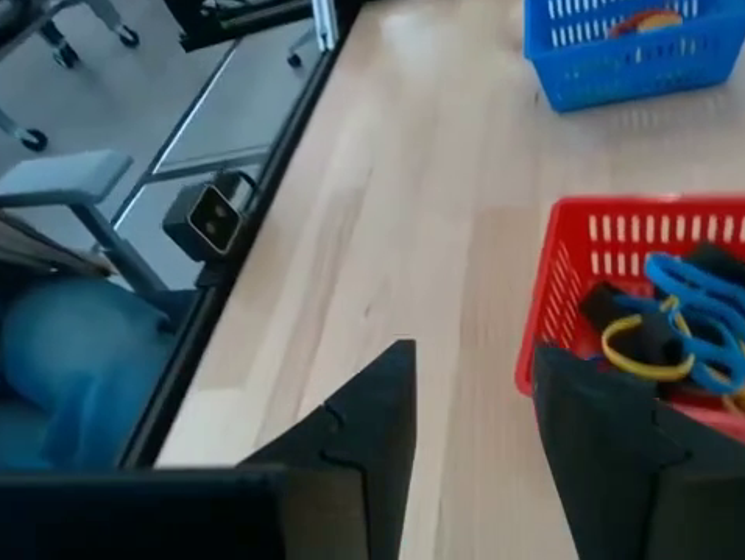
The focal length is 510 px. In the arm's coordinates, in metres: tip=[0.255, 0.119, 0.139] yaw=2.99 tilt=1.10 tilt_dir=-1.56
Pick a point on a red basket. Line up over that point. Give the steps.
Red basket: pixel (607, 231)
Going straight down, the gripper lands at: (566, 541)
Gap right in the picture: about 0.049 m
Gap up in the picture: about 0.137 m
Picture right, in the arm's axes = (cos(yaw), sin(yaw)) = (cos(2.99), sin(2.99)) = (-0.989, 0.151)
Picture up, in the arm's axes = (-sin(yaw), cos(yaw)) = (-0.151, -0.989)
Move = gap right * picture right + gap up * picture up = 0.049 * (-0.989, 0.151) + 0.137 * (-0.151, -0.989) = (-0.069, -0.128) m
New position = tip + move = (0.255, 0.119) + (-0.069, -0.128) = (0.186, -0.009) m
Length of the move = sqrt((-0.069)^2 + (-0.128)^2) = 0.145 m
Lined up before moving (within 0.02 m)? 0.145 >= 0.02, so no
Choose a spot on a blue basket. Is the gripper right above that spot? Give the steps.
Blue basket: pixel (596, 70)
Going straight down, the gripper lands at: (566, 541)
Gap right in the picture: about 0.076 m
Gap up in the picture: about 0.293 m
Picture right, in the arm's axes = (cos(yaw), sin(yaw)) = (cos(2.99), sin(2.99)) = (-0.989, 0.151)
Picture up, in the arm's axes = (-sin(yaw), cos(yaw)) = (-0.151, -0.989)
Move = gap right * picture right + gap up * picture up = 0.076 * (-0.989, 0.151) + 0.293 * (-0.151, -0.989) = (-0.119, -0.278) m
New position = tip + move = (0.255, 0.119) + (-0.119, -0.278) = (0.136, -0.159) m
Length of the move = sqrt((-0.119)^2 + (-0.278)^2) = 0.302 m
Lined up (within 0.02 m)? 0.302 >= 0.02, so no
